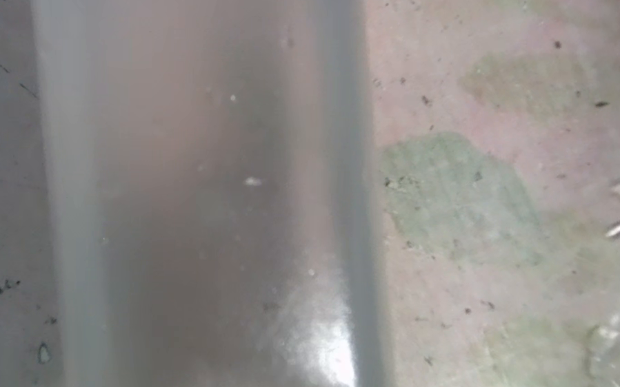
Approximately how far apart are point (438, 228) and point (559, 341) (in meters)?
0.04

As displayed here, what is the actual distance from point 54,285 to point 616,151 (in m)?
0.16

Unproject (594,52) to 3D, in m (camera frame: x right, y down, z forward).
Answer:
(0.073, -0.036, 0.146)

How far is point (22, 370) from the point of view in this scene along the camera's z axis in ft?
0.37

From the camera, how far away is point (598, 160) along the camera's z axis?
14.7cm

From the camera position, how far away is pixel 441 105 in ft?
0.45

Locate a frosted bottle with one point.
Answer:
[201,160]

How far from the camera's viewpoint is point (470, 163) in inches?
5.50

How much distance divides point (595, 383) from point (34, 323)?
0.15 m

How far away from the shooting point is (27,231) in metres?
0.11

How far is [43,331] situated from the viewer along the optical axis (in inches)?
4.54

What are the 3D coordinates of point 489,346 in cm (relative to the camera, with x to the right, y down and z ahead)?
(4.6, 3.8, 14.2)

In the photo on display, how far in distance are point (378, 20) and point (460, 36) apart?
0.88 inches

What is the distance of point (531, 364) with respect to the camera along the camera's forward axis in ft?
0.47

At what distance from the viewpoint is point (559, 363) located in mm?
146
